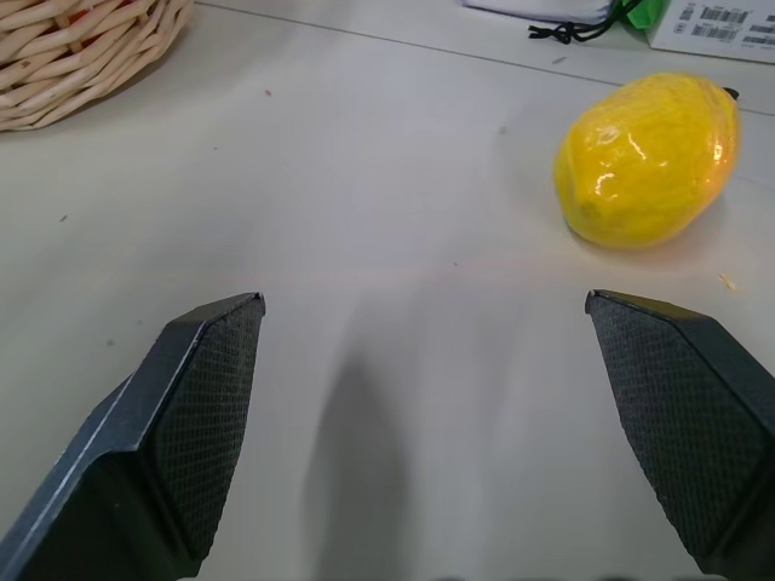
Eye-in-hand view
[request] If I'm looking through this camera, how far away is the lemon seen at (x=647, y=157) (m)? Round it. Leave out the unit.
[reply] 0.15
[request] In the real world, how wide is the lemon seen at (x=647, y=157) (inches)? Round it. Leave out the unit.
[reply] 2
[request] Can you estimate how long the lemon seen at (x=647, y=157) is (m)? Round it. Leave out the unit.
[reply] 0.07
